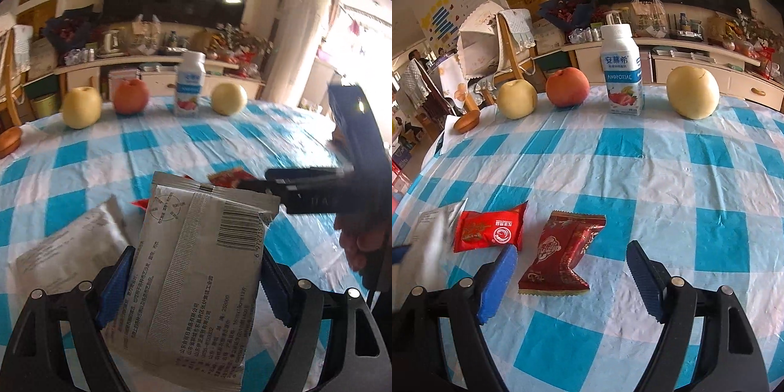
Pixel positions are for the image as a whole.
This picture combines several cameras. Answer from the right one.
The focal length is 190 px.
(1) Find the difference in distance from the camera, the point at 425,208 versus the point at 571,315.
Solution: 0.112 m
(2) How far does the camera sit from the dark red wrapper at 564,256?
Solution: 0.120 m
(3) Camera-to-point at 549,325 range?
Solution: 0.112 m
